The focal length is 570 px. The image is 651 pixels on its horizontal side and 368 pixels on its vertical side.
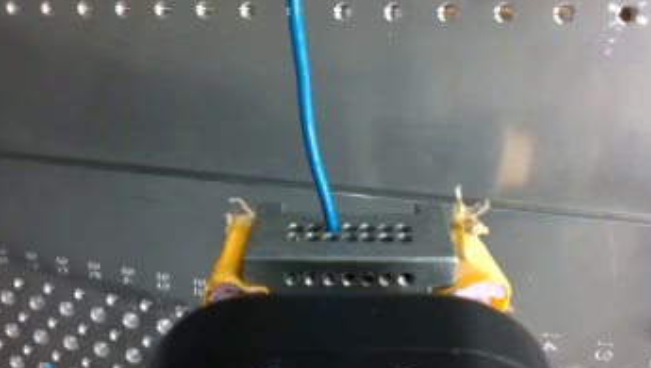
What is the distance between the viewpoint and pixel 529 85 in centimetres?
20.4

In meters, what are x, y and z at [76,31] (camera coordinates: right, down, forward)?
(-0.112, -0.069, 0.267)

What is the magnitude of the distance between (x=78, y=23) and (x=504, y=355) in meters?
0.25

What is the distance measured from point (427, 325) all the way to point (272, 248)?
0.04m

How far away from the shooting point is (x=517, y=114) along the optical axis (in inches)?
8.17

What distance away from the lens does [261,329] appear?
8.1 centimetres

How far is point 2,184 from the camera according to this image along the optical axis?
301 millimetres

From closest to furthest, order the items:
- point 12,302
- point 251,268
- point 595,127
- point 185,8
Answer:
point 251,268
point 595,127
point 185,8
point 12,302

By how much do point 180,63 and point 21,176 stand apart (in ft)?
0.37

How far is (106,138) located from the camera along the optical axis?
27.3 cm

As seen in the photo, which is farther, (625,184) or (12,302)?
(12,302)

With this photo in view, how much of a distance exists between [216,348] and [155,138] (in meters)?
0.20

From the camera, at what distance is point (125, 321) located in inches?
11.53

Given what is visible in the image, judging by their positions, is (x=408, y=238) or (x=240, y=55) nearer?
(x=408, y=238)

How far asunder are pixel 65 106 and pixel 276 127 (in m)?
0.11

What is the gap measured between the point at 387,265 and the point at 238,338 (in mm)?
38

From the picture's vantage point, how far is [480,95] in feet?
0.69

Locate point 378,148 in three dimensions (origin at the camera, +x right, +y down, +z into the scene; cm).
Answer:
(2.1, -1.4, 22.9)

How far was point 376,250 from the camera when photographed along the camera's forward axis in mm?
111

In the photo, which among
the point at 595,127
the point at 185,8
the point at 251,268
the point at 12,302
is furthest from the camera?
the point at 12,302

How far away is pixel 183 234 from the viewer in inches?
10.61

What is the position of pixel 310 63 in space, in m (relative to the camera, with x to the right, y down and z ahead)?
(-0.006, -0.048, 0.231)

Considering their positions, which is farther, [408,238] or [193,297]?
[193,297]
